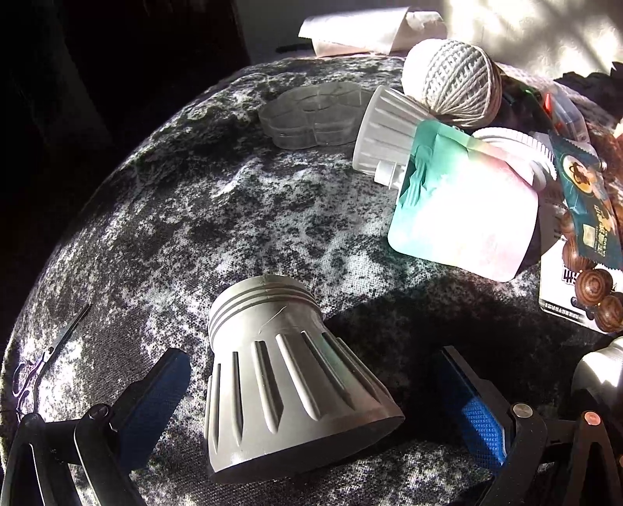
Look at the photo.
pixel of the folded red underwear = no folded red underwear visible
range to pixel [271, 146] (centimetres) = 20.4
